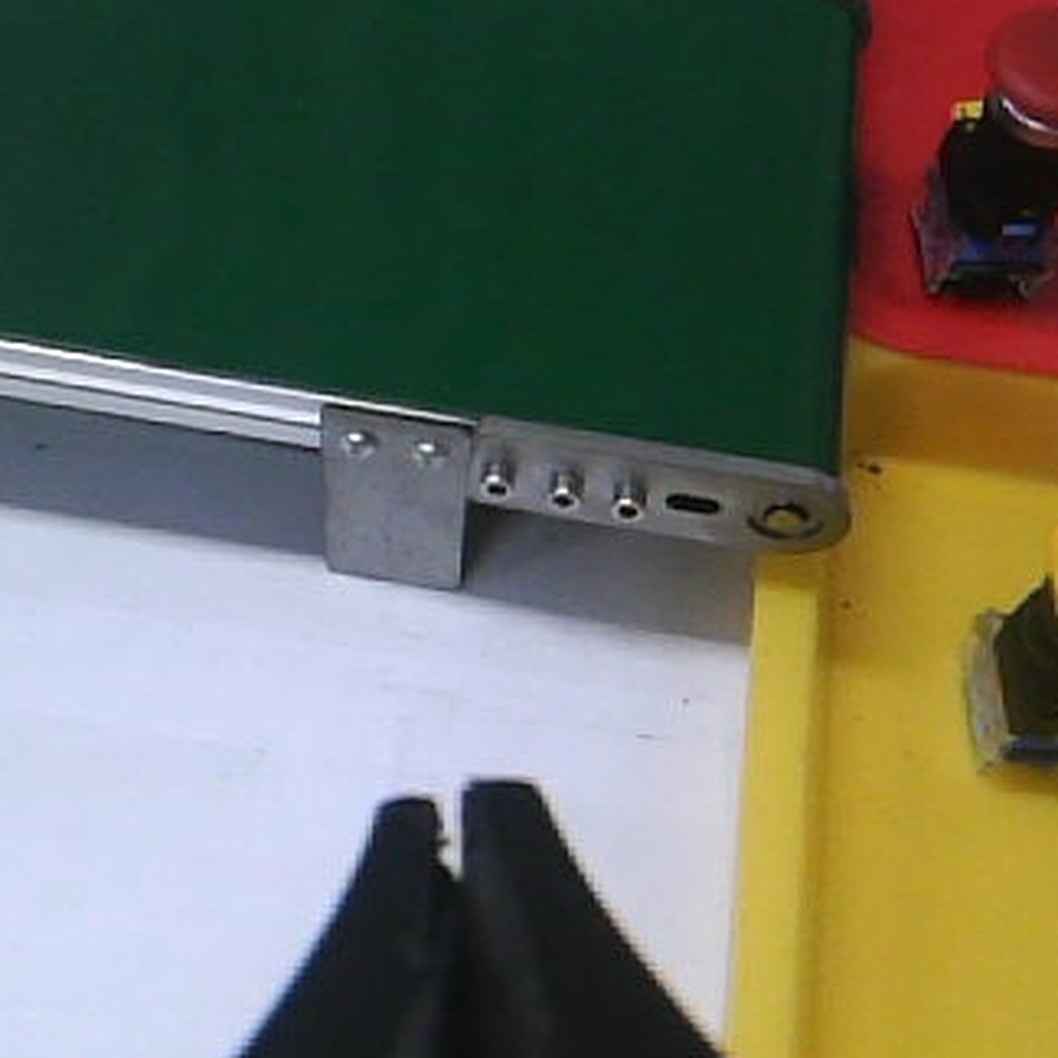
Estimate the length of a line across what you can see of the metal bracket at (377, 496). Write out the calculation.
Physical size ≈ 3.3 cm
Opposite edges: (325, 492), (465, 503)
Apparent size = √((465 - 325)² + (503 - 492)²) = 140 px
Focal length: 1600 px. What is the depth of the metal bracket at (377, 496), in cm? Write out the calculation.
Distance = focal length · physical size / apparent size = 1600 · 3.3 / 140 = 37.7 cm
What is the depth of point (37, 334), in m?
0.349
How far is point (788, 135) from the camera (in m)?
0.389
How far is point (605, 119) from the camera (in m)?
0.390
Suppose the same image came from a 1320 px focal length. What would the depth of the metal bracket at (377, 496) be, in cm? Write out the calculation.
Distance = focal length · physical size / apparent size = 1320 · 3.3 / 140 = 31.1 cm
